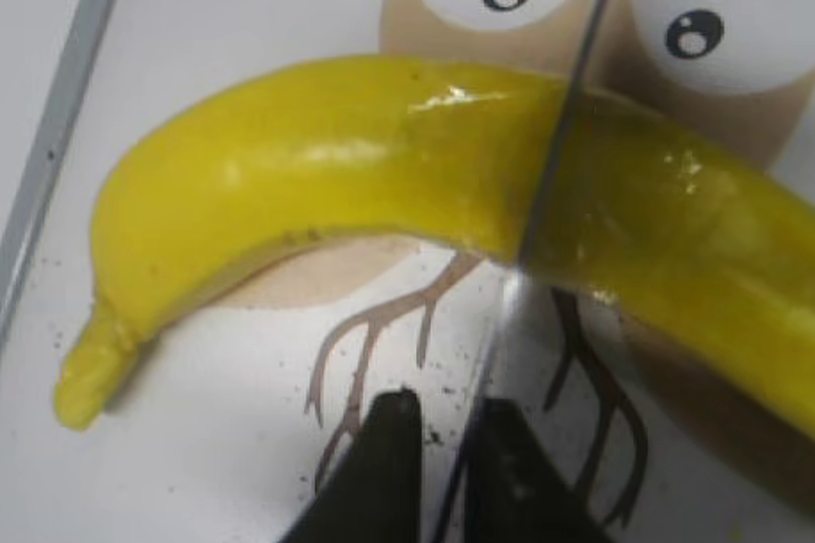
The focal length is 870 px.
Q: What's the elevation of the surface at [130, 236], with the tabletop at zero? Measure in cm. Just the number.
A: 2.7
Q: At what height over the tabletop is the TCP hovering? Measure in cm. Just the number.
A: 4.0
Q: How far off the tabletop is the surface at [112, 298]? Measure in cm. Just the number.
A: 2.2
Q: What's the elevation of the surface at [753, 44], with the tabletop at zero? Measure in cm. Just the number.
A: 0.0
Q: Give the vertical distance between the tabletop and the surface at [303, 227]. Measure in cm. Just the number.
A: 2.9
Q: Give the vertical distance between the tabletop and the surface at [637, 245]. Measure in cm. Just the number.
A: 3.5
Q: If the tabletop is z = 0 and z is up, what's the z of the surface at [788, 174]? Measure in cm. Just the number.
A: 0.0
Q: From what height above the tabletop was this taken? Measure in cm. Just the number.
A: 16.0
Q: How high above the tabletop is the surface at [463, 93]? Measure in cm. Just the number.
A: 3.5
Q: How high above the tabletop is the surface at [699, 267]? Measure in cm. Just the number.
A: 3.6
